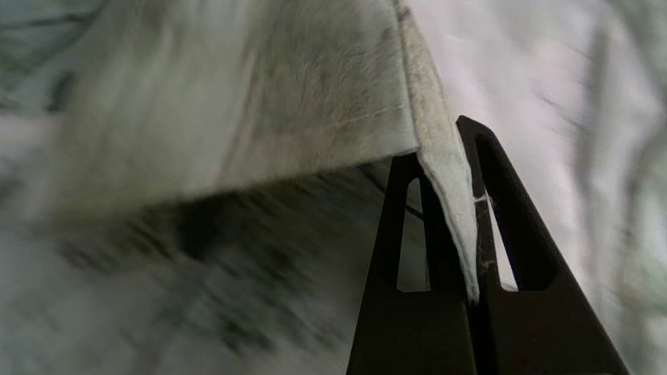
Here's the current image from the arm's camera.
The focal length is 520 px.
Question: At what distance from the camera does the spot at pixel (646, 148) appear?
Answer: 8.4 in

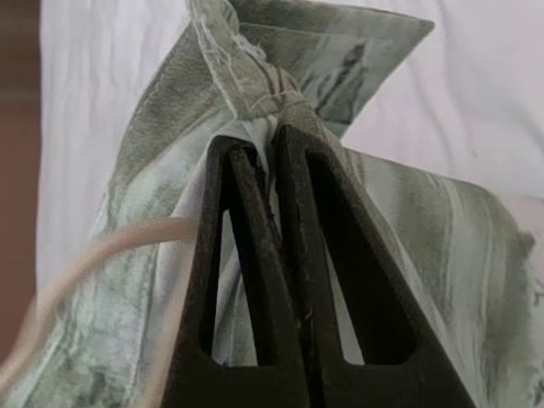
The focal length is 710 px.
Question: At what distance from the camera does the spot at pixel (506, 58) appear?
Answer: 12.2 in

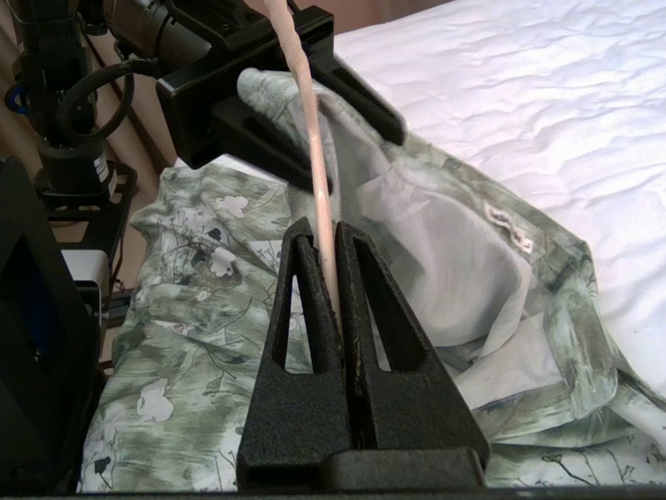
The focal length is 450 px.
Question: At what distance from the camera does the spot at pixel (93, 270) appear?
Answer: 21.3 in

